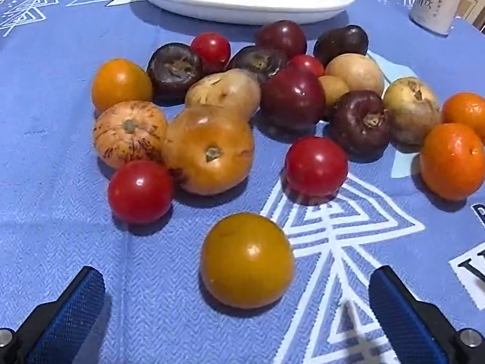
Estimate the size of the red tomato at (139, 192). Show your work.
True size ≈ 3.0 cm
Edge pixels: (107, 192), (173, 192)
Size in pixels = 173 - 107 = 66 px
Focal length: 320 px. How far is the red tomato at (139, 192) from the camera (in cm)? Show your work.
Depth = focal length * true size / size in pixels = 320 * 3.0 / 66 = 14.5 cm
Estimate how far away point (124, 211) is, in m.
0.14
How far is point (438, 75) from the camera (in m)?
0.28
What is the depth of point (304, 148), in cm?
15.7
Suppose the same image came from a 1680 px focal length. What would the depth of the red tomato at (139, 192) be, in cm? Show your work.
Depth = focal length * true size / size in pixels = 1680 * 3.0 / 66 = 76.4 cm
